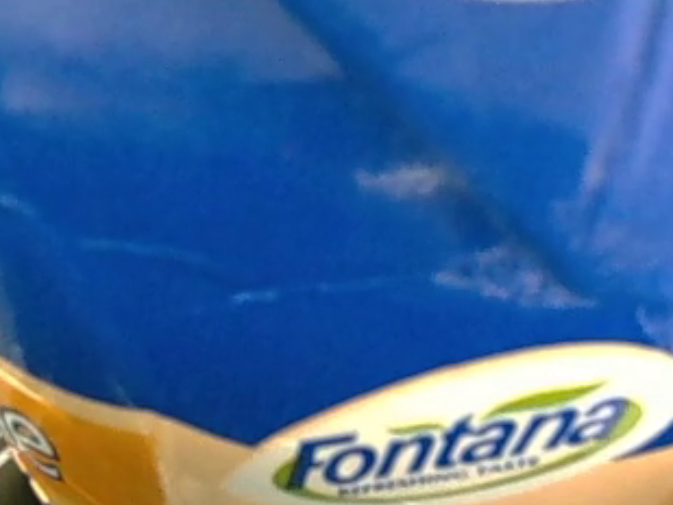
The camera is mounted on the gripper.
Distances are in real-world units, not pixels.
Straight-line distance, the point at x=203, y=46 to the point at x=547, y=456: 38 mm.
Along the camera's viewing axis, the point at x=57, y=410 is 62 mm out.
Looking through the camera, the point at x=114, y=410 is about 61 mm away.
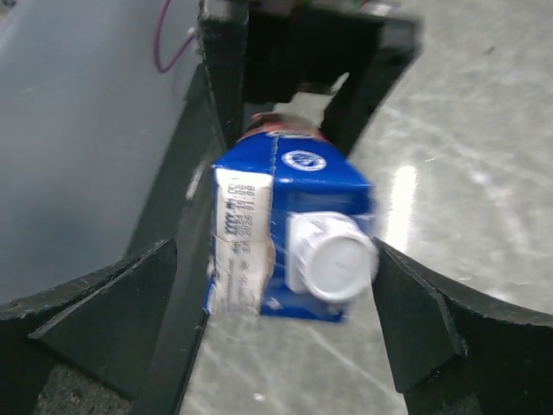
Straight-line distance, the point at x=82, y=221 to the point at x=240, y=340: 250 mm.
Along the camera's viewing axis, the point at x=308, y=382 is 338 mm out.
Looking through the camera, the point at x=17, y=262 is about 414 mm away.
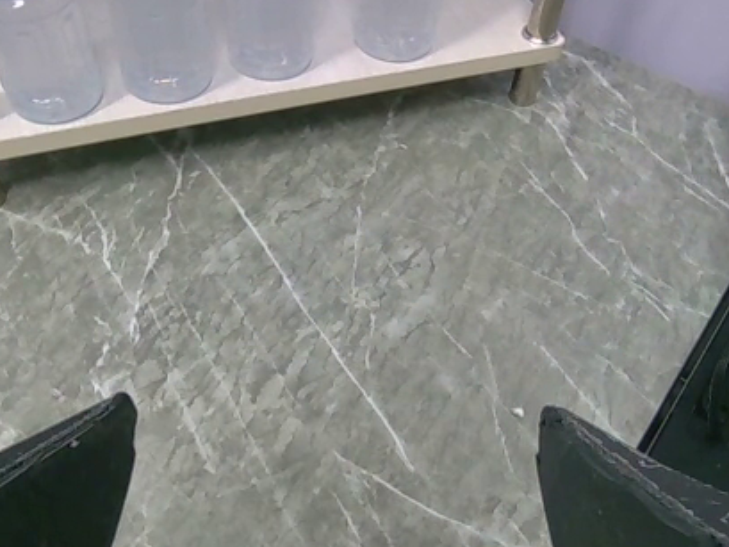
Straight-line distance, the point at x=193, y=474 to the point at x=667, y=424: 301 mm.
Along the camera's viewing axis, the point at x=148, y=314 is 476 mm out.
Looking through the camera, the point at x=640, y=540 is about 91 mm away.
